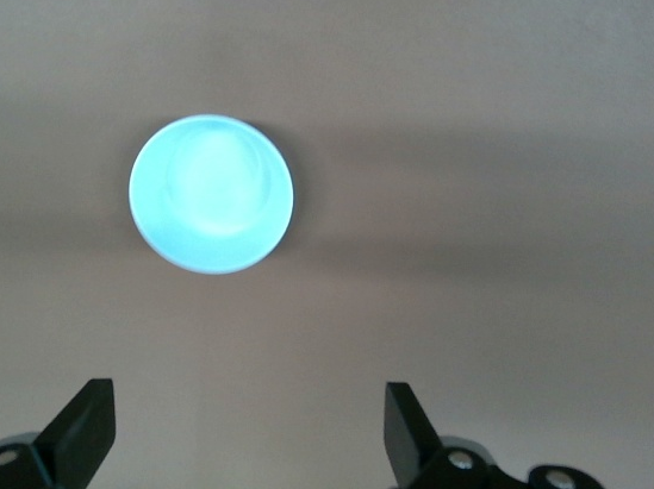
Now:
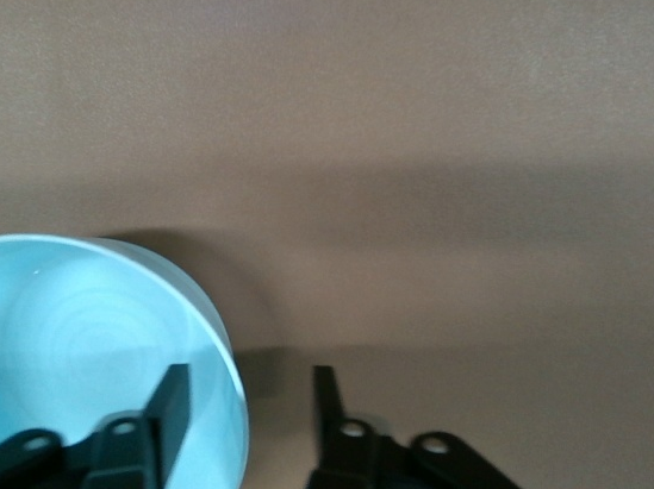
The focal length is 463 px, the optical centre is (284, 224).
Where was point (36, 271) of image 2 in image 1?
[192, 134]
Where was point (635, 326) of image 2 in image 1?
[460, 184]
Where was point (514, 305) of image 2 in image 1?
[408, 169]
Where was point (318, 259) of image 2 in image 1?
[322, 140]
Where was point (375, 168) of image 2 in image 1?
[353, 100]
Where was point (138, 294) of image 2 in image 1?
[238, 149]
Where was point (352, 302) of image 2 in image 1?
[335, 162]
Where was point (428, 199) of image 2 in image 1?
[375, 116]
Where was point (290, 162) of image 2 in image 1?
[314, 93]
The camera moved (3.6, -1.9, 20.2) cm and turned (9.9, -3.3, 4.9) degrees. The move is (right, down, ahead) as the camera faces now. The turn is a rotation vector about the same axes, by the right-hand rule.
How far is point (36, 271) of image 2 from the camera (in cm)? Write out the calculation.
In image 1: (192, 134)
Lens distortion: small
With the camera's turn undone = (192, 134) rotated by (-9.9, 3.3, -4.9) degrees = (217, 222)
Parallax in x = 217 - 36 = 181 px
Pixels from centre = 217 - 284 = -67 px
Depth = (focal length * move right - pixels from centre * move ahead) / parallax = (463 * 3.6 - (-67) * 20.2) / 181 = (1666.8 - (-1353.4)) / 181 = 3020.2 / 181 = 16.7 cm
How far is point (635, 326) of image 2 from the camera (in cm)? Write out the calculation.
In image 1: (460, 184)
Lens distortion: small
With the camera's turn undone = (460, 184) rotated by (-9.9, 3.3, -4.9) degrees = (490, 248)
Parallax in x = 490 - 635 = -145 px
Pixels from centre = 490 - 284 = 206 px
Depth = (focal length * move right - pixels from centre * move ahead) / parallax = (463 * 3.6 - 206 * 20.2) / (-145) = (1666.8 - 4161.2) / (-145) = -2494.4 / (-145) = 17.2 cm
